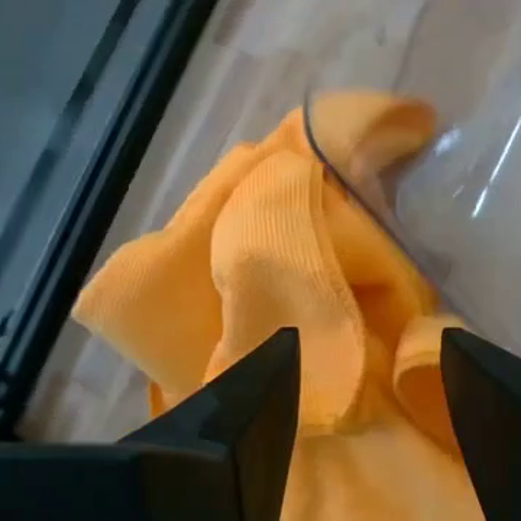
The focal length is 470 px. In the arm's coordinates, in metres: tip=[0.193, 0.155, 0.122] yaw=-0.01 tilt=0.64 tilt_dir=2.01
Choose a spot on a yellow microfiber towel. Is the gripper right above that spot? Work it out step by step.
Yellow microfiber towel: pixel (269, 258)
Where the gripper would land: (406, 354)
Gap right in the image ≈ -0.053 m
Gap up in the image ≈ 0.037 m
Image right, in the arm's axes = (cos(yaw), sin(yaw)) = (cos(-0.01), sin(-0.01)) = (1.000, -0.010)
Image up, in the arm's axes = (-sin(yaw), cos(yaw)) = (0.010, 1.000)
Move = gap right * image right + gap up * image up = -0.053 * (1.000, -0.010) + 0.037 * (0.010, 1.000) = (-0.053, 0.038) m
Target = tip + move = (0.193, 0.155) + (-0.053, 0.038) = (0.140, 0.193) m
Distance to move = sqrt((-0.053)^2 + 0.038^2) = 0.065 m
Lined up (within 0.02 m)? 0.065 >= 0.02, so no
